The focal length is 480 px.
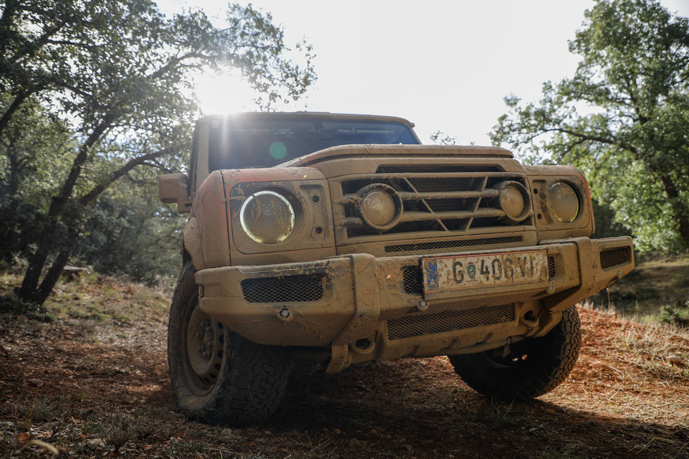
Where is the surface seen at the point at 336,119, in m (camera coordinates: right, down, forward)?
(-0.07, -0.94, 4.11)

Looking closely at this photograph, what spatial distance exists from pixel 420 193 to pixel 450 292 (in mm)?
594

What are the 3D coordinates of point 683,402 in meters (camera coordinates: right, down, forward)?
(2.40, 1.22, 3.43)

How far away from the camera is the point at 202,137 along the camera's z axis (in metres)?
3.77

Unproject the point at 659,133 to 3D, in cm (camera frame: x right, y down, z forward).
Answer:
(765, -234, 1175)

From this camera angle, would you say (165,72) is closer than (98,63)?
No

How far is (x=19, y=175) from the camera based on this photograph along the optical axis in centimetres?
1152

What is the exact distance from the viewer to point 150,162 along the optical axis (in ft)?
31.8

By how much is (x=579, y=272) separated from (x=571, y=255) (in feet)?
0.34

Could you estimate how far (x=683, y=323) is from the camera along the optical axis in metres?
7.67

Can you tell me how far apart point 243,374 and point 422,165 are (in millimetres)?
1470

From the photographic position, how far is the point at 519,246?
2.74 m

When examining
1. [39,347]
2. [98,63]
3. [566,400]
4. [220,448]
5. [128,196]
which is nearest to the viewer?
[220,448]

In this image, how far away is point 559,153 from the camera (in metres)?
15.0

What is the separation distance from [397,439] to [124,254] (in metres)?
13.7

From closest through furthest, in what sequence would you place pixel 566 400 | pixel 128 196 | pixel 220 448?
pixel 220 448 < pixel 566 400 < pixel 128 196

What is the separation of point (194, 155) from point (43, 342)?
371 centimetres

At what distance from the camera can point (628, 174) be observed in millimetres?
13273

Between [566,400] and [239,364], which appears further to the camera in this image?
[566,400]

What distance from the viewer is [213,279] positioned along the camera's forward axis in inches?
86.0

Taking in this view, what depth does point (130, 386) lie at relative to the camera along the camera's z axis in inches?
164

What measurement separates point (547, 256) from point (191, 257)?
1.93 m

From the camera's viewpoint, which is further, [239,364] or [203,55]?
[203,55]
